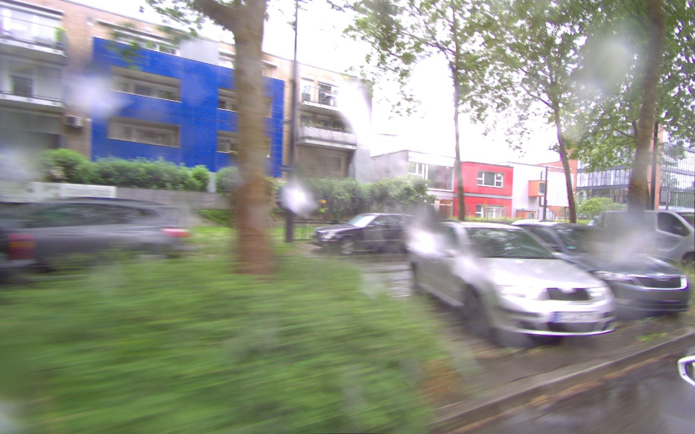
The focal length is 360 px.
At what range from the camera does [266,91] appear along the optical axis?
4.36 metres

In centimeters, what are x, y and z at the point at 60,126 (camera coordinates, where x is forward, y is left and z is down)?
(1971, 1603, -495)

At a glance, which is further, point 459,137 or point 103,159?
point 103,159

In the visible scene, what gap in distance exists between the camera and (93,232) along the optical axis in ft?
20.9

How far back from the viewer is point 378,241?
14.2 meters

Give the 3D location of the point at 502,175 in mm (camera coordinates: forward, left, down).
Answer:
(40089, -17152, -4715)

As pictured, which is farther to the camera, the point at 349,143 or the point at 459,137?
the point at 349,143

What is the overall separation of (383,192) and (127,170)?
17661mm

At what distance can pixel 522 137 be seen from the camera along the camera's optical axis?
20.3m

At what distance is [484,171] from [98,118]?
38599 millimetres

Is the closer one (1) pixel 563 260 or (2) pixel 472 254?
(1) pixel 563 260

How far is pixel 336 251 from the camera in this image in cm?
528

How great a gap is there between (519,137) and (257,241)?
2000cm

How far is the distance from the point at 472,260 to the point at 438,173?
126 feet

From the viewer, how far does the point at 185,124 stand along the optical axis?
22834 mm

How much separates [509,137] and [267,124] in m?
19.2

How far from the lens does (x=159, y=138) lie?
2215 centimetres

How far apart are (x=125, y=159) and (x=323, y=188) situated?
1204 centimetres

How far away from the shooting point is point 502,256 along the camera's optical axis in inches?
167

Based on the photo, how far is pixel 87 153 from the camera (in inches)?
716

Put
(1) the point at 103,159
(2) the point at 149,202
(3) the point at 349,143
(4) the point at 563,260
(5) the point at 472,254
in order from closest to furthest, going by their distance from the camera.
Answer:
1. (4) the point at 563,260
2. (5) the point at 472,254
3. (2) the point at 149,202
4. (1) the point at 103,159
5. (3) the point at 349,143

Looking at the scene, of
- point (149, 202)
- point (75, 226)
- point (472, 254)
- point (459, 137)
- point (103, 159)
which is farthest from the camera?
point (103, 159)

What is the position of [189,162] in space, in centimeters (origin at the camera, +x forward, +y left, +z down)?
(2104, 950, -324)
